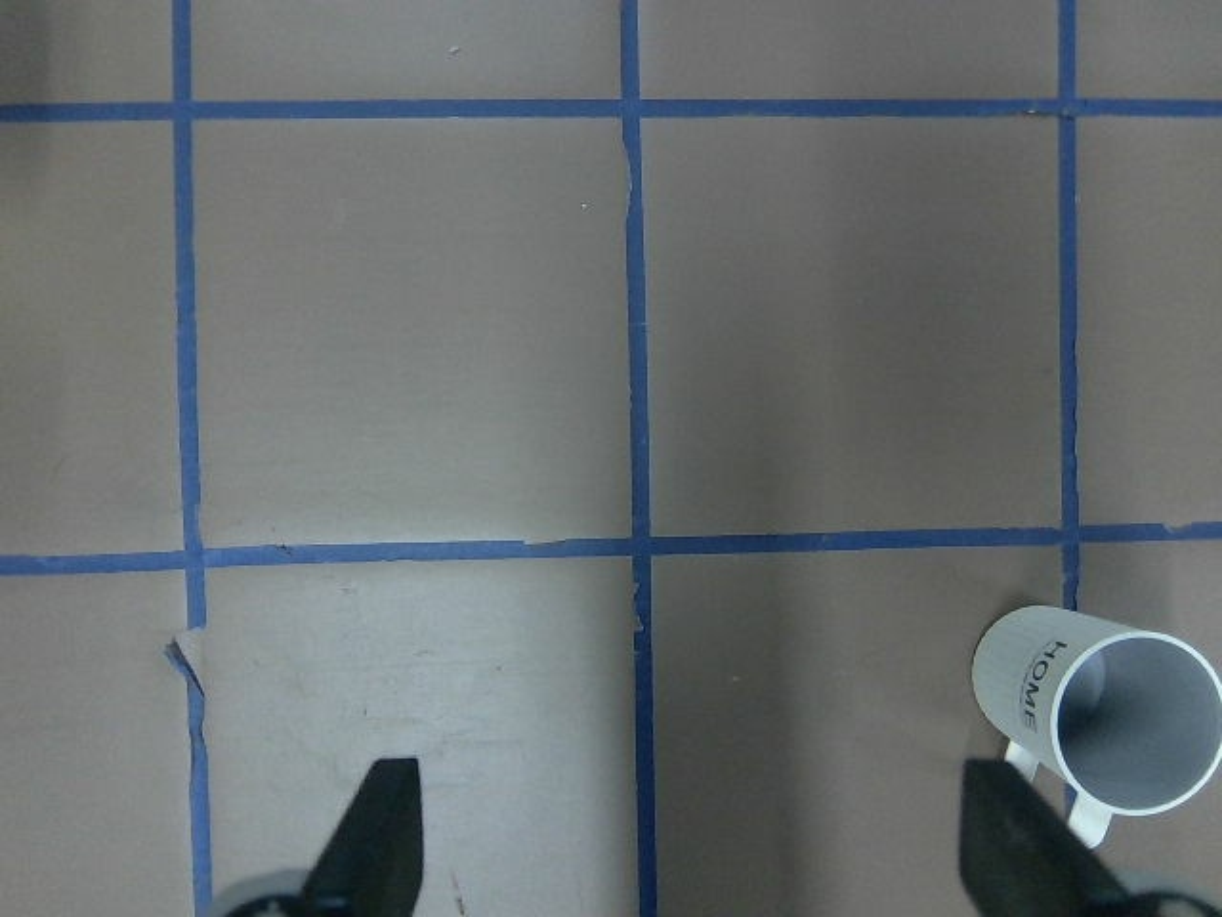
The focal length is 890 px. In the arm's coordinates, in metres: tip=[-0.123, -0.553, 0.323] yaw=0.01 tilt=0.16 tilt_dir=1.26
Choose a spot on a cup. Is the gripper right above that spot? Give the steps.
Cup: at (1100, 702)
Going straight down, the gripper lands at: (615, 591)
Error right in the picture ~ 0.263 m
Error up in the picture ~ -0.067 m
Picture right, in the arm's axes = (cos(yaw), sin(yaw)) = (cos(0.01), sin(0.01)) = (1.000, 0.010)
Picture up, in the arm's axes = (-sin(yaw), cos(yaw)) = (-0.010, 1.000)
Move = error right * picture right + error up * picture up = 0.263 * (1.000, 0.010) + (-0.067) * (-0.010, 1.000) = (0.264, -0.064) m
Target = tip + move = (-0.123, -0.553) + (0.264, -0.064) = (0.141, -0.617) m
Distance to move = sqrt(0.264**2 + (-0.064)**2) = 0.272 m
Lined up (within 0.02 m)? 0.272 >= 0.02, so no
